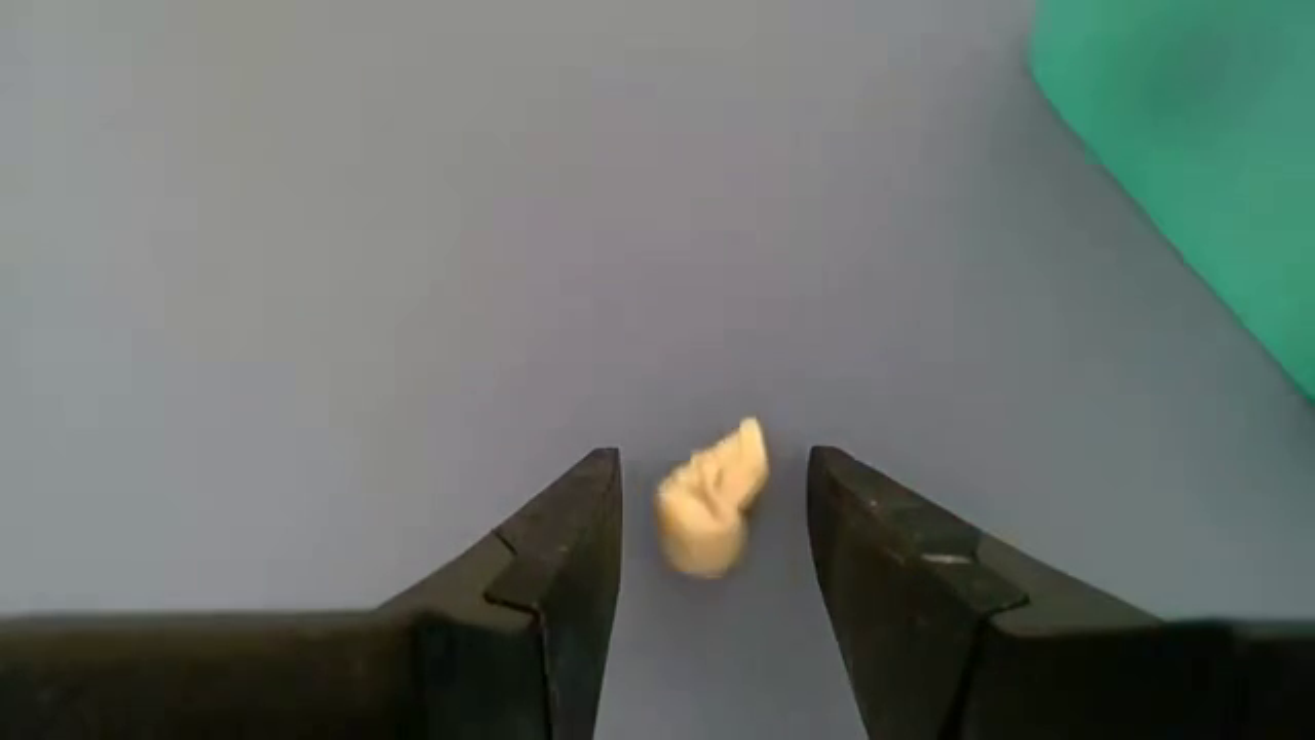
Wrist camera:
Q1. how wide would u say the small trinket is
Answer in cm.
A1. 1.5 cm.

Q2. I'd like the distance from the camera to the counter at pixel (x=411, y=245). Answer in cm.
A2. 12.8 cm.

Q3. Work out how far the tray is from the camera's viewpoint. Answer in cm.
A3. 9.9 cm.

